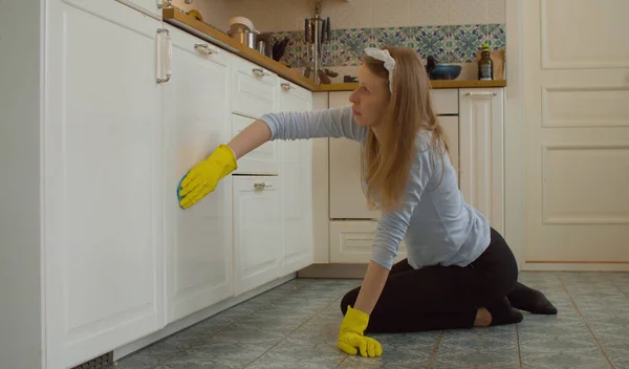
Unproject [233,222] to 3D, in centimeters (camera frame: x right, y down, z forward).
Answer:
(-27, 13, 254)

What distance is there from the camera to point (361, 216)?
3697mm

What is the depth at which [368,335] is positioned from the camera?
7.55 feet

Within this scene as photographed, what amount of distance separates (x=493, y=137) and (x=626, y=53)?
102cm

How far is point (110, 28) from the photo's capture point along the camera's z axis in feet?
5.61

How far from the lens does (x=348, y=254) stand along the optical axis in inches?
146

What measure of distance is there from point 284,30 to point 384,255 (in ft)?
8.49

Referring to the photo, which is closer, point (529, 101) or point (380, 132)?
point (380, 132)

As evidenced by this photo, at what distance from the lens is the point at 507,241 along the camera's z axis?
4039 millimetres

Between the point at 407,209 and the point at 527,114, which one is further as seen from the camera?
the point at 527,114

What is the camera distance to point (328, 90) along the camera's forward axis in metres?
3.76

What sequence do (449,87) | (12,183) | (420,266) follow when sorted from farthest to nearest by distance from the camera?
(449,87)
(420,266)
(12,183)

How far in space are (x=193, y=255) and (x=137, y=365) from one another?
16.0 inches

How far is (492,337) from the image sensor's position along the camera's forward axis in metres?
2.26

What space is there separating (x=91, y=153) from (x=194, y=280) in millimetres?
701

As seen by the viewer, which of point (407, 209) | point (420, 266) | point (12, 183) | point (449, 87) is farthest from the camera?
point (449, 87)

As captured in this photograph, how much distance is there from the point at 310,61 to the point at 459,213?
2192 millimetres

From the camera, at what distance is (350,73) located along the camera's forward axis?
4.25 meters

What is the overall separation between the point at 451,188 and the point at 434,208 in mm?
76

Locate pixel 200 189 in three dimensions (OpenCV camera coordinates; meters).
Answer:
(-0.32, 0.01, 2.12)

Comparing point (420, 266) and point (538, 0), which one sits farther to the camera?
point (538, 0)

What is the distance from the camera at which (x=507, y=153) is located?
13.2ft

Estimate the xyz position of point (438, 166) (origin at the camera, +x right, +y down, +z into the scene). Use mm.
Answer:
(349, -51, 2115)
